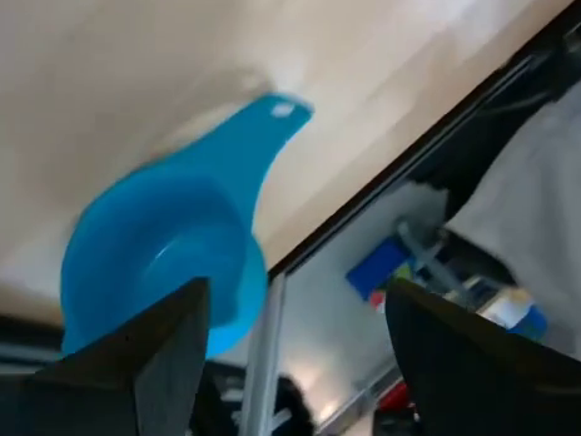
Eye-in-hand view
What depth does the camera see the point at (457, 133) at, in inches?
It's about 14.3 inches away.
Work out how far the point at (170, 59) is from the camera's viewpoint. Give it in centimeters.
I'd say 16.2 centimeters.
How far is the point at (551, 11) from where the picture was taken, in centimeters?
About 33.4 centimeters.
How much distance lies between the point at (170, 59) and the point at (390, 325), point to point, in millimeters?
Looks like 131 millimeters.
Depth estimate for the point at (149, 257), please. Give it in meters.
About 0.191 meters.
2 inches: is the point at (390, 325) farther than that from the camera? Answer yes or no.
yes
